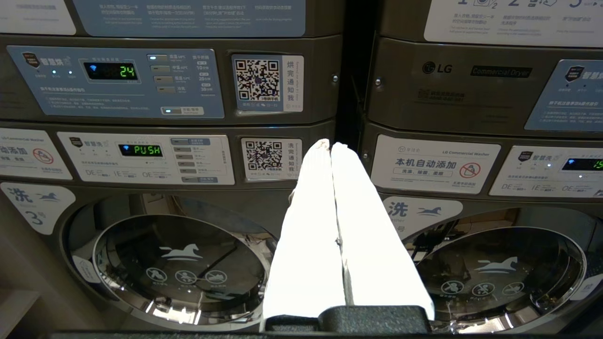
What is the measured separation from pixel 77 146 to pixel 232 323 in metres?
0.609

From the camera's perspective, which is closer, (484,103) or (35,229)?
(484,103)

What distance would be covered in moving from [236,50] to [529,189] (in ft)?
1.749

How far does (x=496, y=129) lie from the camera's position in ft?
1.515

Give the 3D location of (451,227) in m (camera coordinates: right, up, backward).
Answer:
(0.299, -0.110, -0.615)

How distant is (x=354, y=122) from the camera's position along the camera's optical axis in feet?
1.786

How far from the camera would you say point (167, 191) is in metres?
0.567

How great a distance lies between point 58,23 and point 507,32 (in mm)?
564

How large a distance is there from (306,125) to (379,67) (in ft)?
0.453

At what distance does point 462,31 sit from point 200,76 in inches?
13.65

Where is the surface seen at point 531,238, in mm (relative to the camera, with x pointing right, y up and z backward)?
(475, -137, -634)

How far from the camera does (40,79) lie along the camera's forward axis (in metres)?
0.442

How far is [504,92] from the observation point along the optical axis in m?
0.426

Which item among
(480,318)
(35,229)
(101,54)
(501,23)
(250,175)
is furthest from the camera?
(480,318)

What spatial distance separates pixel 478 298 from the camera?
0.770 m

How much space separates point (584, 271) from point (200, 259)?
0.868 meters

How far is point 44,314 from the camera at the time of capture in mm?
907

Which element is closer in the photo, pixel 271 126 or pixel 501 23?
pixel 501 23

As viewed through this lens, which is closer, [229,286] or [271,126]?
[271,126]

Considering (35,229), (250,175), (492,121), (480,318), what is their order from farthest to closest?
(480,318), (35,229), (250,175), (492,121)

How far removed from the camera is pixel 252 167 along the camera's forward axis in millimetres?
538

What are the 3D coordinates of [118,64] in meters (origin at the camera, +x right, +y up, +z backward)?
(-0.251, 0.147, -0.420)

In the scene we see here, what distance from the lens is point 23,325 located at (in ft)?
3.029
